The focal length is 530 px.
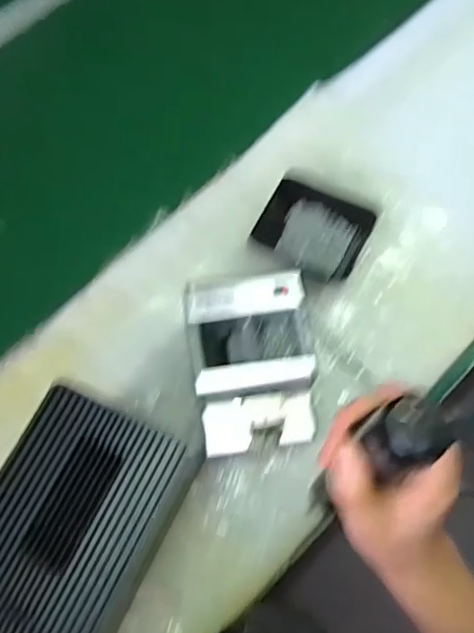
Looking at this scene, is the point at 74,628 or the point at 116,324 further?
the point at 116,324

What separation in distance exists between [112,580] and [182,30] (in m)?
0.991

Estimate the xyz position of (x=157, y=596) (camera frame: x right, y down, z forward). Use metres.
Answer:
(-0.093, 0.327, 0.614)

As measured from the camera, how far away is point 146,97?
1077 mm

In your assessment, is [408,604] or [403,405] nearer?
[403,405]

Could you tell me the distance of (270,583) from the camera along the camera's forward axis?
2.076ft

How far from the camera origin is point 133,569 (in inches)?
21.08

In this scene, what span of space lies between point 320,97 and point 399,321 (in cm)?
35.3

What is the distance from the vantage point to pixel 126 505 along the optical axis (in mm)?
531

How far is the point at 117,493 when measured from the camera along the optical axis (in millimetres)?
527

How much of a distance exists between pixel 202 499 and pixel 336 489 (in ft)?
1.212

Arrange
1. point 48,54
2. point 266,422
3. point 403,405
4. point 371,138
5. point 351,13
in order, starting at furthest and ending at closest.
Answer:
point 351,13 > point 48,54 > point 371,138 > point 266,422 > point 403,405

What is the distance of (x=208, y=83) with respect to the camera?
3.738 ft

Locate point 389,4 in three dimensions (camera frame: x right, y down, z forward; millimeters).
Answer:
(323, -660, 1136)

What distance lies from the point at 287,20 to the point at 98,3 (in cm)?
40.1

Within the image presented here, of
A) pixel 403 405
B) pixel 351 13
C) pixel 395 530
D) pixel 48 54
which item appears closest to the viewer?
pixel 403 405

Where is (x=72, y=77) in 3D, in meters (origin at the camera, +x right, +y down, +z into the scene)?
(-0.292, -0.424, 0.968)

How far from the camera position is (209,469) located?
65.0 cm

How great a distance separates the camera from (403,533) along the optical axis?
31.5cm

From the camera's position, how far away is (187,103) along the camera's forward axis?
1.131m

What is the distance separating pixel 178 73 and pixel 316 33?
12.60 inches

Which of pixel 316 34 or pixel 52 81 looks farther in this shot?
pixel 316 34

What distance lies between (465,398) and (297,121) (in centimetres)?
105.9
